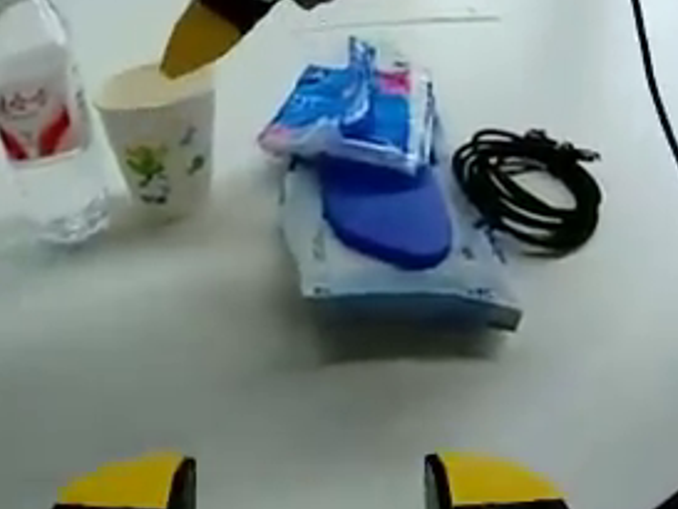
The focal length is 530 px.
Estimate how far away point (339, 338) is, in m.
0.247
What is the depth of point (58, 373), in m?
0.227
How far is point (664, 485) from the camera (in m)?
0.173
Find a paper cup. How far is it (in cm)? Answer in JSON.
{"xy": [157, 132], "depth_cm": 27.1}
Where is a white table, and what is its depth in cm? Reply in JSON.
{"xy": [247, 383], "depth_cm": 22.7}
